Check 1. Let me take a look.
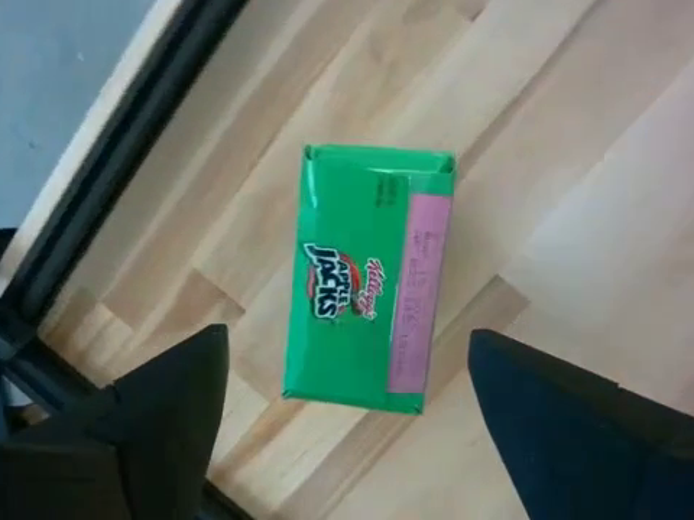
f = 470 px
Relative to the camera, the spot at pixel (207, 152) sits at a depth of two hundred forty-six millimetres.
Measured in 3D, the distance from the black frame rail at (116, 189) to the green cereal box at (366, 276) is one hundred eighty-seven millimetres.
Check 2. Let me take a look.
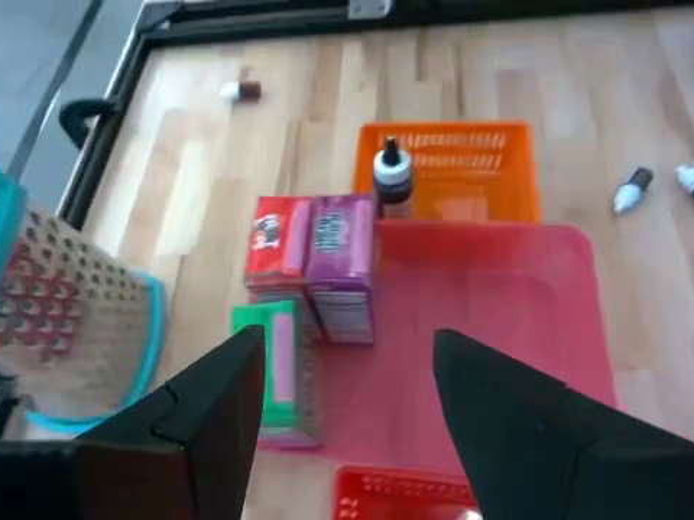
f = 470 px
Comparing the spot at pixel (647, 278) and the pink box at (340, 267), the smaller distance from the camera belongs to the pink box at (340, 267).
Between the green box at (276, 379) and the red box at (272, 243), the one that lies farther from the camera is the red box.
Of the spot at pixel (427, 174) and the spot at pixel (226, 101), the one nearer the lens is the spot at pixel (427, 174).
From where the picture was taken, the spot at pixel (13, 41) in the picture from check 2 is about two thousand one hundred seventy-six millimetres away.
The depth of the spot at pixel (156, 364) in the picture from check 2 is four hundred nine millimetres.
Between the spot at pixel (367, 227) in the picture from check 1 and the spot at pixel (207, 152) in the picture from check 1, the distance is one hundred fifty-six millimetres.
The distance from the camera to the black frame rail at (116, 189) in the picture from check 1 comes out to two hundred forty-eight millimetres.
